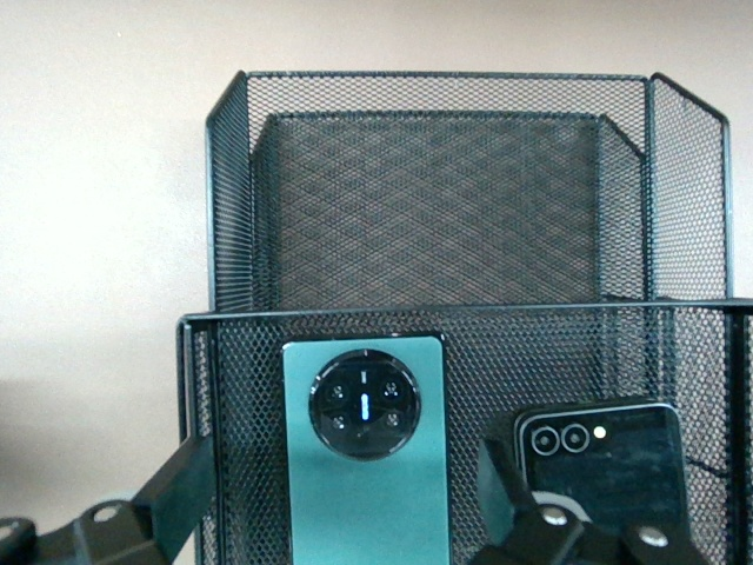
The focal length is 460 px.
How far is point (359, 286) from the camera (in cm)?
33.2
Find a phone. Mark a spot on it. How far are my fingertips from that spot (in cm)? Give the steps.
Where the fingertips would meet: at (349, 450), depth ≈ 16.4 cm
Phone: at (365, 399), depth ≈ 19.9 cm
Ahead = object depth - fingertip depth = 19.9 - 16.4 = 3.5 cm
Right of the fingertips ≈ 0.5 cm
Down from the fingertips ≈ -0.9 cm
Straight-line distance = √(ahead² + right² + down²) = √(3.5² + 0.5² + (-0.9)²) = 3.6 cm
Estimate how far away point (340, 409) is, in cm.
19.9
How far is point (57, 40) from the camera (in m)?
0.325
